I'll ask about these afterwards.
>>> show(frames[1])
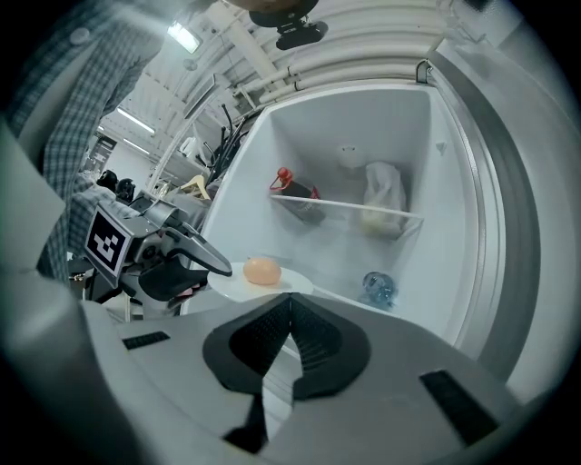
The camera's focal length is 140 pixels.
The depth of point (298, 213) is 527 mm.
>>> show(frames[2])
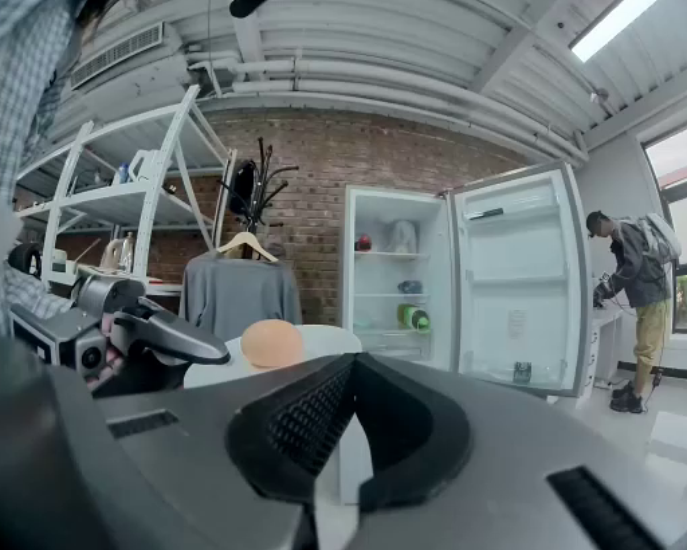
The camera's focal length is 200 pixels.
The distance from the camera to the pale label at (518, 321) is 542 mm.
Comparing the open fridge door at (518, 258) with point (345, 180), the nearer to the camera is the open fridge door at (518, 258).
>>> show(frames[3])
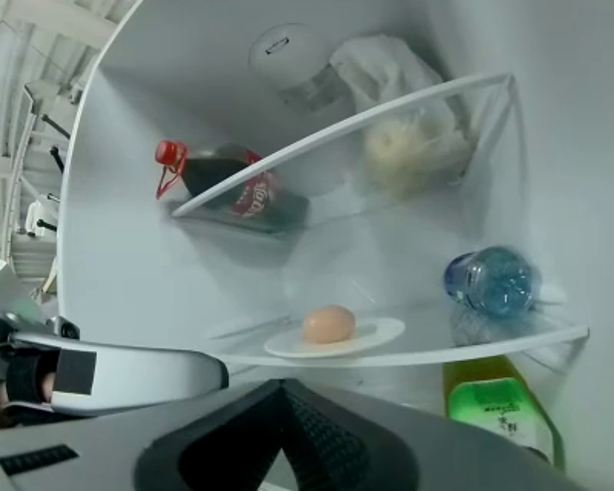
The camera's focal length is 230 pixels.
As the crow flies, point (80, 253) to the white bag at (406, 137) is 389 mm.
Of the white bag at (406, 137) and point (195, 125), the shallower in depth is the white bag at (406, 137).
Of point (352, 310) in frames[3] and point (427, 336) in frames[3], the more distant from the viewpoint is point (352, 310) in frames[3].
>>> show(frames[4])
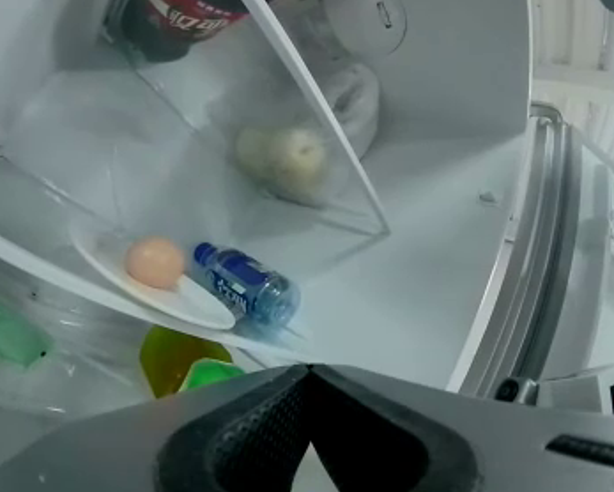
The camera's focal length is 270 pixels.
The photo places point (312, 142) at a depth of 336 mm.
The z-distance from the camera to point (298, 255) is 411 mm.
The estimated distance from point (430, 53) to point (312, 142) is 201 mm.
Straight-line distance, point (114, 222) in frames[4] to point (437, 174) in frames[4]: 469 mm.
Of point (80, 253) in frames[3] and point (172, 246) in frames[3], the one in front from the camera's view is point (80, 253) in frames[3].
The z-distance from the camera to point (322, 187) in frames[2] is 1320 mm.
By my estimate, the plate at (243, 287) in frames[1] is 163 mm from the camera.
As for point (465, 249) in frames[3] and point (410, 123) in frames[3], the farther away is point (465, 249) in frames[3].
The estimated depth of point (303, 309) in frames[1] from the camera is 86 mm.
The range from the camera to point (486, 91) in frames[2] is 1020 mm.
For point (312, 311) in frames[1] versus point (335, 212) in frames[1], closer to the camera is point (312, 311) in frames[1].
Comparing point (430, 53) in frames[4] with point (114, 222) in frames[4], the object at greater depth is point (114, 222) in frames[4].
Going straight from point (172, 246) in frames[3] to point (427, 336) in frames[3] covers 438 mm.
